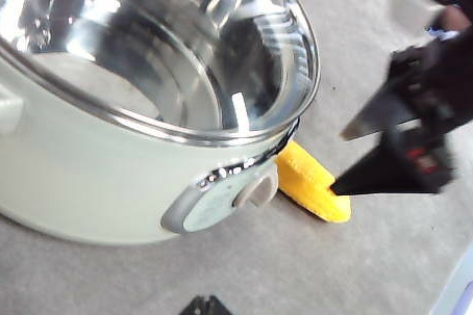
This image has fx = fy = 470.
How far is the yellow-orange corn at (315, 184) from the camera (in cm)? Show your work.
Actual size ~ 4.2 cm
Endpoints: (297, 205), (327, 172)
Size in pixels = sqrt((327 - 297)**2 + (205 - 172)**2) = 45 px
Distance from the camera = focal length * actual size / size in pixels = 470 * 4.2 / 45 = 43.9 cm
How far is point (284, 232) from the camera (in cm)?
43.2
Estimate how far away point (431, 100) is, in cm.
32.3
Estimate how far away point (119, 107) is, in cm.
21.7
